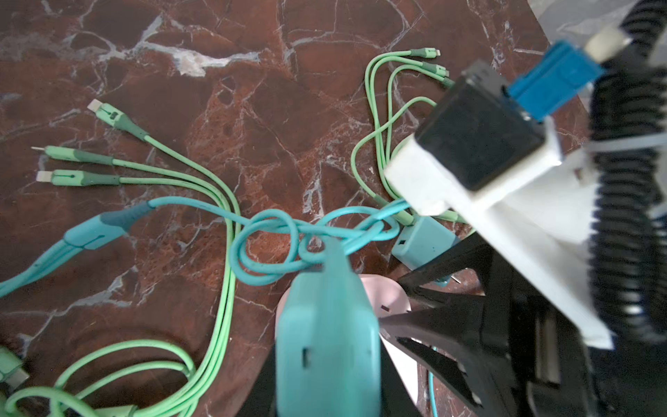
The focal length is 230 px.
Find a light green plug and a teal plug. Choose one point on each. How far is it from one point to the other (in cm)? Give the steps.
Light green plug: pixel (427, 52), depth ≈ 24.8 cm
Teal plug: pixel (327, 341), depth ≈ 5.6 cm
Gap across the image ≈ 21.0 cm
Depth gap = 24.8 - 5.6 = 19.2 cm
Straight-line distance = sqrt(gap across the image^2 + depth gap^2) = sqrt(21.0^2 + 19.2^2) = 28.5 cm
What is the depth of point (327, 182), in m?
0.200
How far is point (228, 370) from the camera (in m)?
0.160
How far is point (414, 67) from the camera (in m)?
0.243
